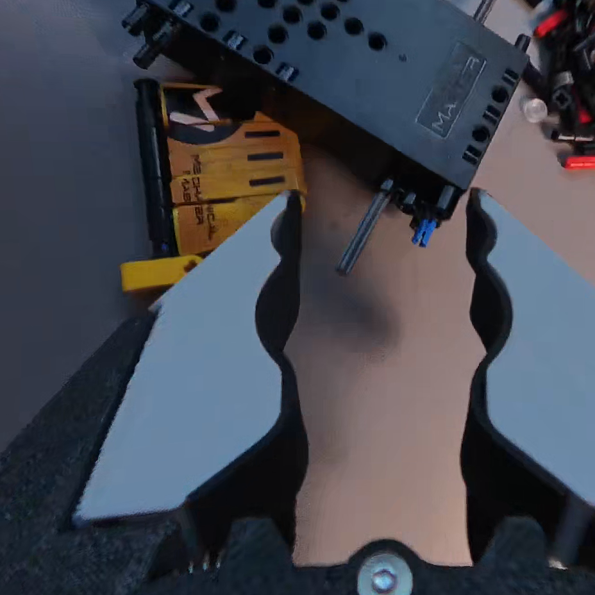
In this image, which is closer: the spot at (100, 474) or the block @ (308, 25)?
the spot at (100, 474)
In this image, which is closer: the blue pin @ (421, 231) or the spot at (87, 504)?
the spot at (87, 504)
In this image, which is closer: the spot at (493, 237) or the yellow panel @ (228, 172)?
the spot at (493, 237)
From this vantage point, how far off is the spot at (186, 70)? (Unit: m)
0.168 m
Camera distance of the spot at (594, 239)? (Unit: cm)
17.1 cm
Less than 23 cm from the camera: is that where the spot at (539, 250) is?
yes
